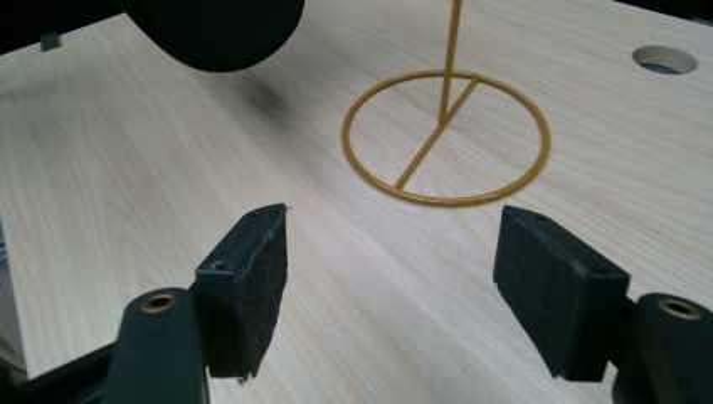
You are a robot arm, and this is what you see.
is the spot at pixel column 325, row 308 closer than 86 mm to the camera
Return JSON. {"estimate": false}
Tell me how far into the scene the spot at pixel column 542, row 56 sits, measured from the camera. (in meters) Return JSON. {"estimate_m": 0.34}
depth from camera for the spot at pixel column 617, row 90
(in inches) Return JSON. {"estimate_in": 12}
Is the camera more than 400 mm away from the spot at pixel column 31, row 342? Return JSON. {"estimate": false}
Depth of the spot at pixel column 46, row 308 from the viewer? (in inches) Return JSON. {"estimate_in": 9}
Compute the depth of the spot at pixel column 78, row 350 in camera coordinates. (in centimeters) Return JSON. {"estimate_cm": 21}
